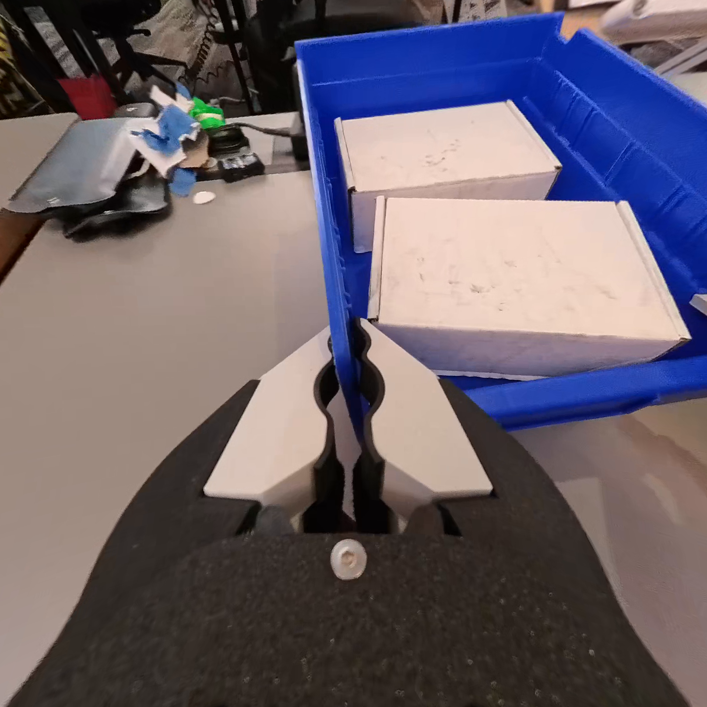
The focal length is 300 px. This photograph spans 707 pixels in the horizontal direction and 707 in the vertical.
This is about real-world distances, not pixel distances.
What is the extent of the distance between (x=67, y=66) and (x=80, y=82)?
3.661 ft

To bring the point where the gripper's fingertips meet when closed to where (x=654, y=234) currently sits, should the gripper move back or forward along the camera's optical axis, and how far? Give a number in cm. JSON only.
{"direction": "forward", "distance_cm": 2.9}

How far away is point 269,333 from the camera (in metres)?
0.258

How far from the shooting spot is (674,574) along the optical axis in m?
0.162

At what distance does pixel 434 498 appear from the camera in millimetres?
63

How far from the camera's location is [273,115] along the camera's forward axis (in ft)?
1.575

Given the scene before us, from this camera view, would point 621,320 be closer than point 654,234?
Yes

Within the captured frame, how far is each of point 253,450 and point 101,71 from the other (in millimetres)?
963

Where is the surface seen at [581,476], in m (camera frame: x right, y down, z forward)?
(0.145, 0.078, 0.189)

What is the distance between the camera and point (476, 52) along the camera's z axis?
24.1 centimetres

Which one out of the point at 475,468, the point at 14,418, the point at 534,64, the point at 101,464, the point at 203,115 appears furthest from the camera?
the point at 203,115

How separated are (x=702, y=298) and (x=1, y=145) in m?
0.787

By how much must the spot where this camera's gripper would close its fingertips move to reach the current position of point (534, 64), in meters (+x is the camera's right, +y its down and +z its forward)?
(0.153, -0.229, 0.097)

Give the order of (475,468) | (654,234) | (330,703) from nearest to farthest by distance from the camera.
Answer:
(330,703), (475,468), (654,234)

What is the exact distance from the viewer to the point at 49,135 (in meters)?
0.434

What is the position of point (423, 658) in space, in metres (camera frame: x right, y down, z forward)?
(0.009, 0.041, 0.040)

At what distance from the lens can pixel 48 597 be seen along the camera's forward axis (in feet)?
0.555

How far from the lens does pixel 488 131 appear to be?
238mm

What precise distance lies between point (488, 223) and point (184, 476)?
20.2 cm

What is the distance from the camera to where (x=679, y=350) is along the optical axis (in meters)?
0.169

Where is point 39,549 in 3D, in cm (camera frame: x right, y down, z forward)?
(-19.2, 12.0, 18.2)

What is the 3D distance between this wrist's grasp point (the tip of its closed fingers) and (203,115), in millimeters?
438

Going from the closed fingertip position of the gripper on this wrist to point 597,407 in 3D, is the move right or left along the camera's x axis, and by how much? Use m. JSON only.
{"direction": "right", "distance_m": 0.113}

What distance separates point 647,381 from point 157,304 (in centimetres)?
35.5

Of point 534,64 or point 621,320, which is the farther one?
point 534,64

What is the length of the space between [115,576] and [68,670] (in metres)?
0.011
